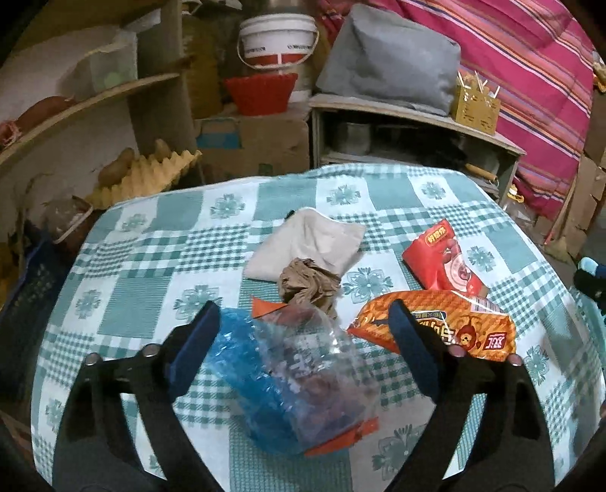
how far away is the beige paper bag at (311, 242) from the camera in this shot
A rough figure will do.
215 millimetres
Compare the depth of the green checked cloth at (159, 242) and the yellow box at (475, 104); which is closer to the camera?
the green checked cloth
Pick the farther one: the red snack bag at (441, 261) or the orange snack bag at (455, 329).
the red snack bag
Let me check the distance from the low shelf at (417, 114) to the red snack bag at (441, 261). A rough figure will do.
584 millimetres
